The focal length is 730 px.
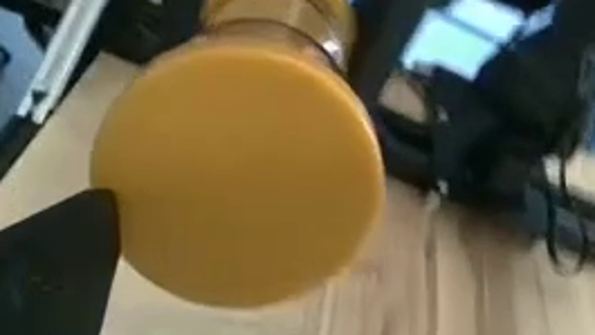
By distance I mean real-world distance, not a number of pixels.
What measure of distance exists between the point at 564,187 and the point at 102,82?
0.450m

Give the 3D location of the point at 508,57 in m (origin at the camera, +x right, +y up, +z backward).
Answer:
(0.175, 0.091, -0.590)

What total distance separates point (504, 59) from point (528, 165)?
0.100 meters

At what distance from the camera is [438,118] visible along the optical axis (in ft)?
2.301

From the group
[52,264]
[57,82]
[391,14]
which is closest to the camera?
[52,264]

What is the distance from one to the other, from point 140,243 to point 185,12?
8.1cm

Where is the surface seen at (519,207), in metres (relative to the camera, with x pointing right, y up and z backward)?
(0.201, -0.036, -0.657)

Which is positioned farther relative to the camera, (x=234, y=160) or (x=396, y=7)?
(x=396, y=7)

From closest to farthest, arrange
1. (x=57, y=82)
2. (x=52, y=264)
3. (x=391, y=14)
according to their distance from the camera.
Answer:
(x=52, y=264) → (x=391, y=14) → (x=57, y=82)

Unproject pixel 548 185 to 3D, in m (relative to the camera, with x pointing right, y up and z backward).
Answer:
(0.237, -0.016, -0.682)

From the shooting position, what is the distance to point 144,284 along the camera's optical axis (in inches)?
18.38

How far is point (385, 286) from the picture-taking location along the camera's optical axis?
549mm

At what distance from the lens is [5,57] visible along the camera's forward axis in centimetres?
171.2

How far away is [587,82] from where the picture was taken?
1.823ft

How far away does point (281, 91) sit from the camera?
9.3 centimetres

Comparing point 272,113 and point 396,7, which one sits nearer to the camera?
point 272,113

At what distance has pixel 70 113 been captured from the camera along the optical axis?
544mm

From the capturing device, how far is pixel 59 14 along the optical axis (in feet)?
1.941

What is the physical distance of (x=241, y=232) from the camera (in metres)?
0.100

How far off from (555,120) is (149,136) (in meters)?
0.535
